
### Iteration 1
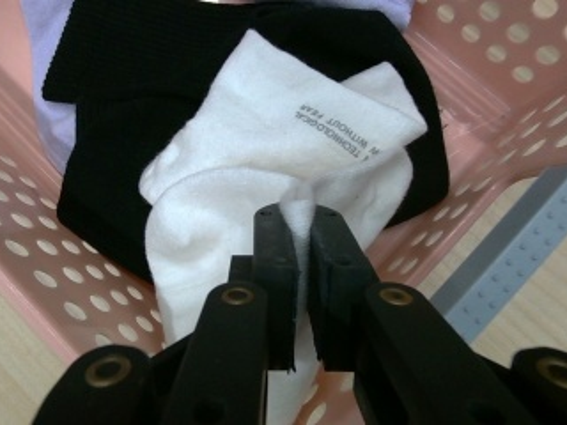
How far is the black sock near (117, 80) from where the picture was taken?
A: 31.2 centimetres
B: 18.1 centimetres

B: 18.1 centimetres


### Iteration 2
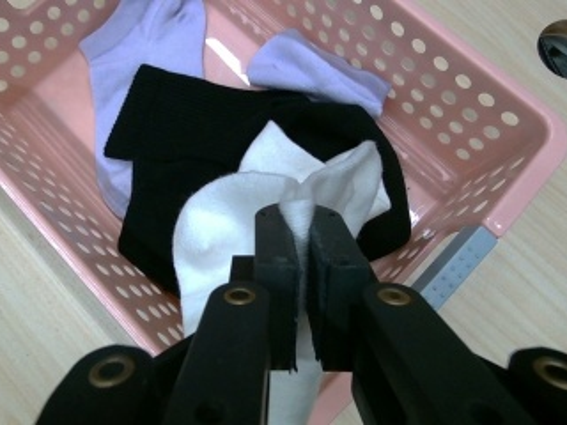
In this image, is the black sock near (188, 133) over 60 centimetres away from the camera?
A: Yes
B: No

B: No

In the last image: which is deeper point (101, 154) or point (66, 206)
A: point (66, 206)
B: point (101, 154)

B: point (101, 154)


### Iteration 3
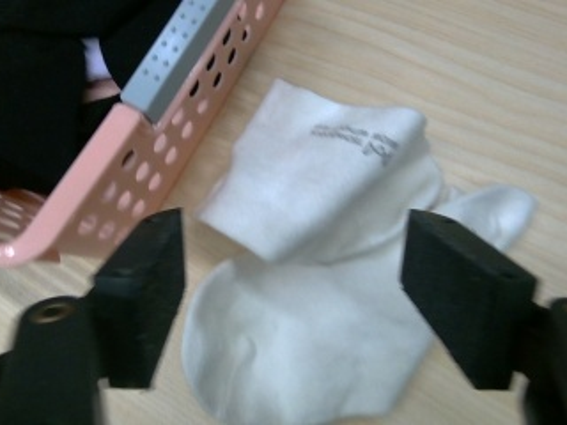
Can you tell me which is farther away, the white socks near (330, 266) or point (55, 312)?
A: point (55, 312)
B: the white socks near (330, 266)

B: the white socks near (330, 266)

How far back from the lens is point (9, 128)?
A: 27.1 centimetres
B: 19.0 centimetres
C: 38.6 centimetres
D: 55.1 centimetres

B: 19.0 centimetres

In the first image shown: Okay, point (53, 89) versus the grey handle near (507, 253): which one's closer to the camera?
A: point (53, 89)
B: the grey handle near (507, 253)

B: the grey handle near (507, 253)

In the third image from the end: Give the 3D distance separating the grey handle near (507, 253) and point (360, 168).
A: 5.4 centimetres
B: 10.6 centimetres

A: 5.4 centimetres

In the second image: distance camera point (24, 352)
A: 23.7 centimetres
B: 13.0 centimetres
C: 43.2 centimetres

A: 23.7 centimetres

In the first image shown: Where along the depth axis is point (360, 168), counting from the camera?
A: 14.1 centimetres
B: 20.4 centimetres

A: 14.1 centimetres

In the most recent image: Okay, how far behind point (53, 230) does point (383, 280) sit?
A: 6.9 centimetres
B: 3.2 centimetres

A: 6.9 centimetres

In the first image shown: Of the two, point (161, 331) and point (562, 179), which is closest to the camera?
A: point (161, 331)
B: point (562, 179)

B: point (562, 179)

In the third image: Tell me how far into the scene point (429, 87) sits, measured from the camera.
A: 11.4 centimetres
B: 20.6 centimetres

B: 20.6 centimetres

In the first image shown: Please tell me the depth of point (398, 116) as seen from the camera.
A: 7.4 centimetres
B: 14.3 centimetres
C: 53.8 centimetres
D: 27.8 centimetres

B: 14.3 centimetres

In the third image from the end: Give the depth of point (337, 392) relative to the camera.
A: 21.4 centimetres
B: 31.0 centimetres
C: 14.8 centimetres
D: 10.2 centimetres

D: 10.2 centimetres

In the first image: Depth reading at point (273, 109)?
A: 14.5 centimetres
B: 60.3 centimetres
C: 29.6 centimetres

A: 14.5 centimetres

